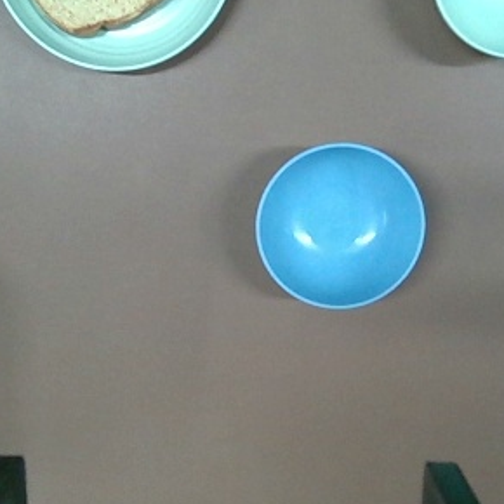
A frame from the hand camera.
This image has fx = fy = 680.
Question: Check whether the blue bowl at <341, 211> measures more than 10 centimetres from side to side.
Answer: yes

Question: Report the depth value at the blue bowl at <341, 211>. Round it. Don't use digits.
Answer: fifty-eight centimetres

